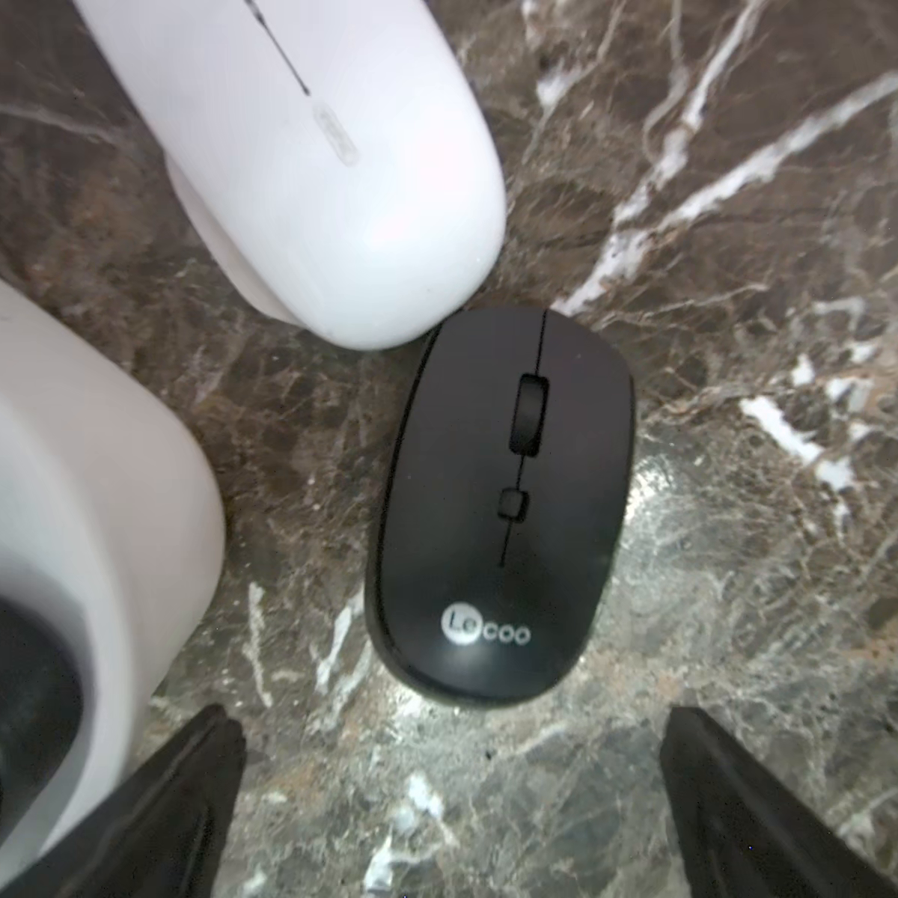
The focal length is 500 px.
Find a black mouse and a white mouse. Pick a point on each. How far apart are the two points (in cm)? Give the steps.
Black mouse: pixel (509, 472), depth ~ 11.1 cm
White mouse: pixel (305, 104), depth ~ 9.2 cm
Gap across the image ~ 7.5 cm
Depth gap = 11.1 - 9.2 = 1.9 cm
Straight-line distance = sqrt(gap across the image**2 + depth gap**2) = sqrt(7.5**2 + 1.9**2) = 7.7 cm
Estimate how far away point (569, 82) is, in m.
0.118
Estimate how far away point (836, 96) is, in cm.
12.0
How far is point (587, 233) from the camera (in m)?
0.125
